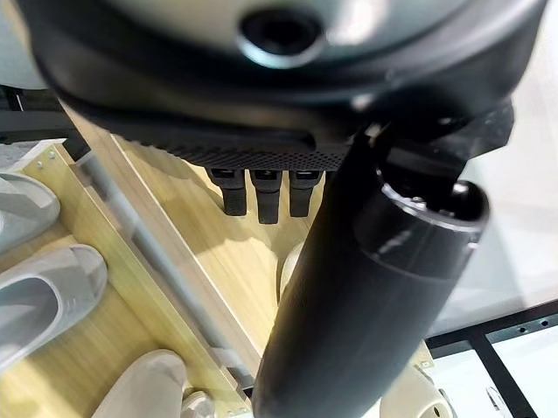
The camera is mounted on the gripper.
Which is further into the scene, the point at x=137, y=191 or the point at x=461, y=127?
The point at x=137, y=191

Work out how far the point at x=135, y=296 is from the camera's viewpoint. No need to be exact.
Roughly 17 inches

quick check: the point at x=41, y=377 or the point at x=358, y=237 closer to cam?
The point at x=358, y=237

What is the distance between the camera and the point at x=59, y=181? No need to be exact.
Roughly 15 inches

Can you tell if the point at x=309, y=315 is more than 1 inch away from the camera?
Yep

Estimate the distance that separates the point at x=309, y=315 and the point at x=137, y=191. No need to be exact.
Roughly 4 inches

